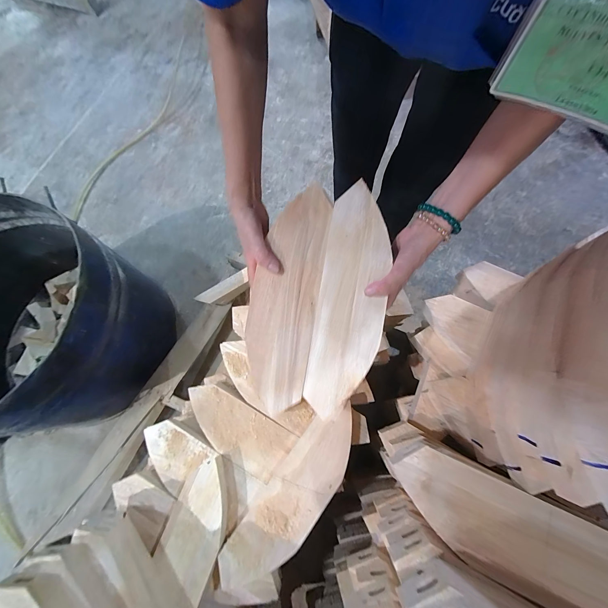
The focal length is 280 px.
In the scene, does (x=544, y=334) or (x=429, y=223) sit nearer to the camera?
(x=544, y=334)

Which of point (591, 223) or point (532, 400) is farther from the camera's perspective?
point (591, 223)

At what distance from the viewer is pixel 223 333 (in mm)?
966

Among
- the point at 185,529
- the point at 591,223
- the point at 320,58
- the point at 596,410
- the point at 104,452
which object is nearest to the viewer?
the point at 596,410

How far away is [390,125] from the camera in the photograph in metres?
0.585

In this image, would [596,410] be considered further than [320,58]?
No

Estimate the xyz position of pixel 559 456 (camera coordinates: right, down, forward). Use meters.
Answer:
(0.253, 0.151, 0.269)

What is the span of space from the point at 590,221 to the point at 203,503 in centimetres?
149.2

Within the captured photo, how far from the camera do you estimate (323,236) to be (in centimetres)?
40.4

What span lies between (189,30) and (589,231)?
202.9cm

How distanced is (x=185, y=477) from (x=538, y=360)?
22.34 inches

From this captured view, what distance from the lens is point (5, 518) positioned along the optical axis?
83.0 cm

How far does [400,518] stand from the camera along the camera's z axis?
37.2 cm

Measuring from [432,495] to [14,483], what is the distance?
1180mm

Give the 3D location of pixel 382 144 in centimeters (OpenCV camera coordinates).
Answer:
(17.4, -35.3, 61.3)

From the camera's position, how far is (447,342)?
0.466 meters

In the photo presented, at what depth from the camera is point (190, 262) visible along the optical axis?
107.5cm

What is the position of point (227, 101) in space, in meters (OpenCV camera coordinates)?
(-0.094, -0.252, 0.352)

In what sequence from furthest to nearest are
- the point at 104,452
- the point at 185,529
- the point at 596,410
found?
the point at 104,452, the point at 185,529, the point at 596,410

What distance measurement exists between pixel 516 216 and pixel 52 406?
1533 millimetres

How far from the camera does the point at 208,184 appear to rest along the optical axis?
118.8cm

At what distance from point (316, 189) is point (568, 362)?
35.9 centimetres

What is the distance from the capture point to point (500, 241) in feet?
3.355
